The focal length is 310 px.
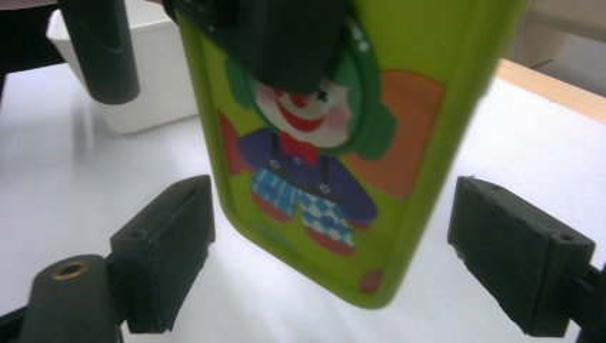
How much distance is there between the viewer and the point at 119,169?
26.3 centimetres

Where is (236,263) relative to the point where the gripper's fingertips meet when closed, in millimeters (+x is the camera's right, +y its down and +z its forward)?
(-51, 52, 85)

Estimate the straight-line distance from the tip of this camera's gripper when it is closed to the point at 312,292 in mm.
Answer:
95

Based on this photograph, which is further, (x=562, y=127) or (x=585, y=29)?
(x=585, y=29)

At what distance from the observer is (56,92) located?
14.35 inches

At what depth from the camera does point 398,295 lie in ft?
0.586

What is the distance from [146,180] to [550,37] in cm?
220.6

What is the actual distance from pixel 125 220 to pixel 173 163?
6.3cm

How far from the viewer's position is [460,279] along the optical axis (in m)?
0.184

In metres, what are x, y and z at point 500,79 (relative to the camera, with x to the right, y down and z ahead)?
(0.224, -0.104, 0.348)

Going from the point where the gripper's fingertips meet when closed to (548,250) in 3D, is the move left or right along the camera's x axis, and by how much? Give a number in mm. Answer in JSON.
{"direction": "right", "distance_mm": 44}

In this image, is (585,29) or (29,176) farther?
(585,29)

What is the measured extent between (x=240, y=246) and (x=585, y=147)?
0.294 metres

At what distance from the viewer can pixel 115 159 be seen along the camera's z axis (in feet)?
0.898

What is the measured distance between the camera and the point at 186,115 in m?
0.308

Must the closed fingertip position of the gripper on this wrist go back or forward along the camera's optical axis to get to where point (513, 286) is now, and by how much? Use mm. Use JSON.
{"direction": "back", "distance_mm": 38}

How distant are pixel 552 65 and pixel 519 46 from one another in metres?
0.440

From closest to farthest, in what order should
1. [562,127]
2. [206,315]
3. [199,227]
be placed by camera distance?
[199,227], [206,315], [562,127]

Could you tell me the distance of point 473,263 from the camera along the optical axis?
9.0 centimetres

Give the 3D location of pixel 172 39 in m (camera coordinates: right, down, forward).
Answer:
(-0.109, -0.110, 0.258)

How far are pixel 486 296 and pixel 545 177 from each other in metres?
0.124

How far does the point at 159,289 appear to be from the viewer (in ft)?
0.243

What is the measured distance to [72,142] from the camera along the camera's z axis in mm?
294

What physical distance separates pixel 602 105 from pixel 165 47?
0.450 meters

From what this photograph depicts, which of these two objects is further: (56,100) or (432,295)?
(56,100)

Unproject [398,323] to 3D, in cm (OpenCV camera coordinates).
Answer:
(5.2, 8.3, 16.8)

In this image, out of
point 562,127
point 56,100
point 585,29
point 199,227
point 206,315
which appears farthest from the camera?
point 585,29
